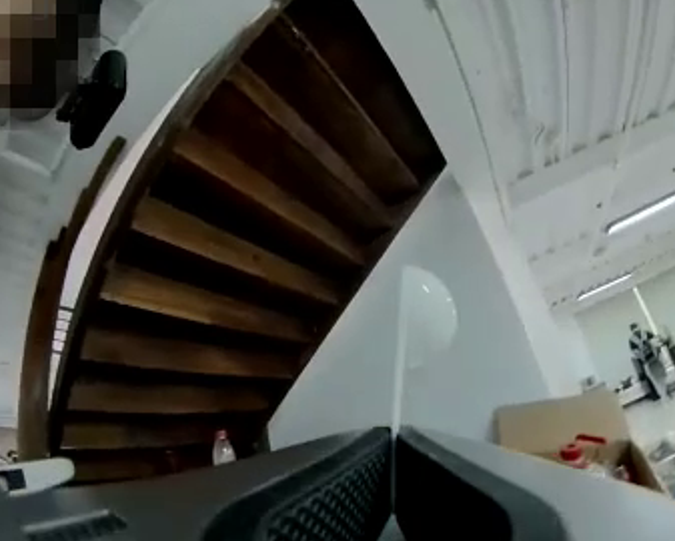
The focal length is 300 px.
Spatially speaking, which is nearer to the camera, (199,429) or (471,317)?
(471,317)

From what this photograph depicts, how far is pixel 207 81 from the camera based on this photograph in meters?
0.824

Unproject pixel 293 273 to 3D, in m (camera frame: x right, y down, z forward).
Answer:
(-0.218, 0.014, 1.515)

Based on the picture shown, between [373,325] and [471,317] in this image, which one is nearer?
[471,317]

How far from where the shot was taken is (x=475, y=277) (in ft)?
4.850

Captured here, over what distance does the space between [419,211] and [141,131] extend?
1453mm

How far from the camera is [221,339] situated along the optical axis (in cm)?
151.7

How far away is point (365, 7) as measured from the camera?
0.819 meters

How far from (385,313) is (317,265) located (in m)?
0.462

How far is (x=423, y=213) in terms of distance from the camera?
5.722 ft

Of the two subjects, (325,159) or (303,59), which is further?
(325,159)

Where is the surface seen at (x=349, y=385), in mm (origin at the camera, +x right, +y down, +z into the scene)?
(56, 655, 1663)

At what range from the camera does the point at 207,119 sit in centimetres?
97.2

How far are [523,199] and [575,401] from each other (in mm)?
1567

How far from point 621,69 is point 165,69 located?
7.781 ft

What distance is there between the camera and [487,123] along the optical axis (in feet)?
4.255

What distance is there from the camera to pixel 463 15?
1026mm

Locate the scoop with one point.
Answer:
[425, 309]
